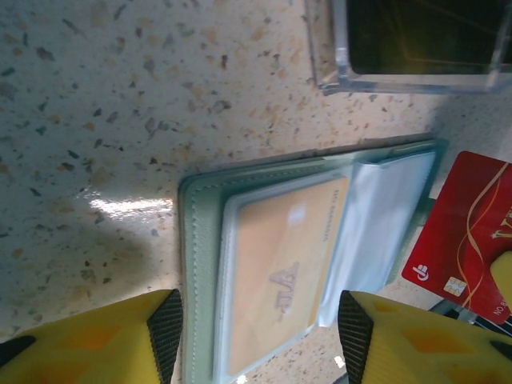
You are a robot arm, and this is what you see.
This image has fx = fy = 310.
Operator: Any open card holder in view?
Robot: Yes
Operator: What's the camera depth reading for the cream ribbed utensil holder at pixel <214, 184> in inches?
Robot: I can't find the cream ribbed utensil holder in this picture.
